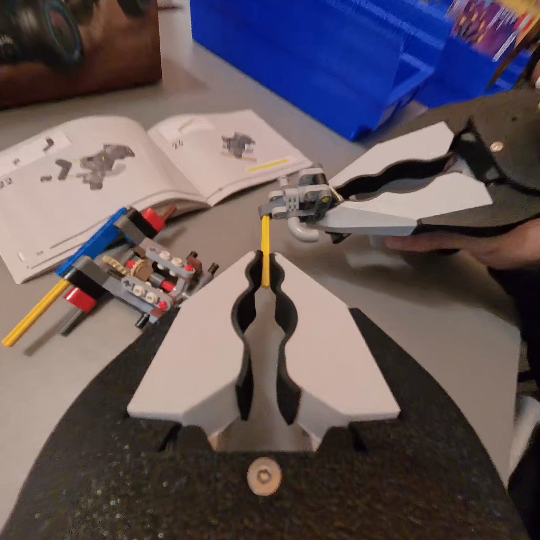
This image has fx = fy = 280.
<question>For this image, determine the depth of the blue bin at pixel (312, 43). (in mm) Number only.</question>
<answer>308</answer>
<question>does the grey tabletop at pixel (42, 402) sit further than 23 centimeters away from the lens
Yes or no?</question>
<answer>no</answer>
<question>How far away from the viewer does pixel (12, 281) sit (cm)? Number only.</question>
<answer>15.9</answer>
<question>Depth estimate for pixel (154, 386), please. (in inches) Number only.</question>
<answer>2.7</answer>
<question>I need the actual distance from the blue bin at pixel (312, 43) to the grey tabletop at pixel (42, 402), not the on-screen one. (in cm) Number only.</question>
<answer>38.3</answer>
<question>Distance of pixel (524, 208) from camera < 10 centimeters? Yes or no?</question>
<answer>no</answer>
